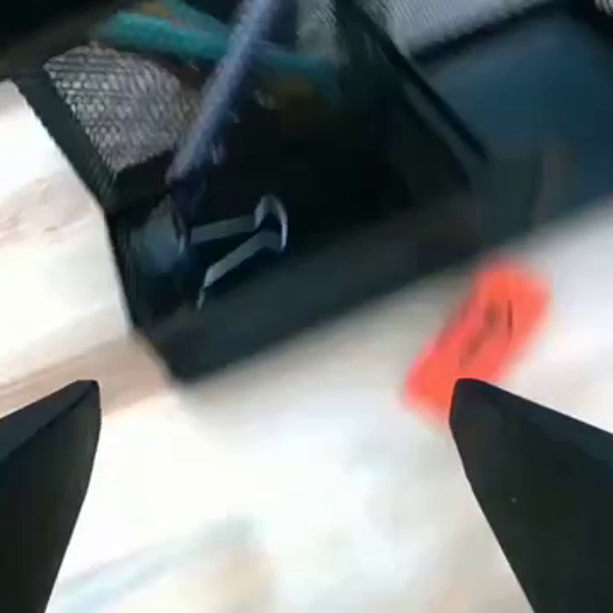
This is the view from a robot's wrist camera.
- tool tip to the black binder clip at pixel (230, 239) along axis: 9.2 centimeters.
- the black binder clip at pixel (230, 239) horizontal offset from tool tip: 1.0 centimeters left.
